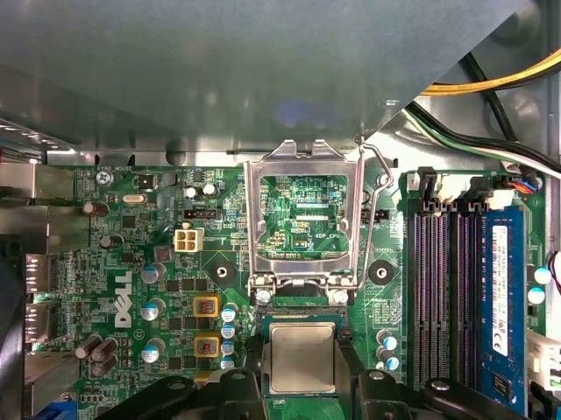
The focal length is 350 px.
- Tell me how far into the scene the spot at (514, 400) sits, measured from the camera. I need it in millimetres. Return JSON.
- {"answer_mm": 137}
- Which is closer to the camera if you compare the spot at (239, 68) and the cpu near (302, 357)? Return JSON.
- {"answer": "spot at (239, 68)"}
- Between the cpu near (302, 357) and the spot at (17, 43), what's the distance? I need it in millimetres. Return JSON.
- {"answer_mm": 145}
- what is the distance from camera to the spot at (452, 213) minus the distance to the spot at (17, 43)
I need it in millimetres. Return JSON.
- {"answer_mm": 96}
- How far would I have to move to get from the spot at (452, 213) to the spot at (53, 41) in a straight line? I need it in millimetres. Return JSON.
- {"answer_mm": 161}
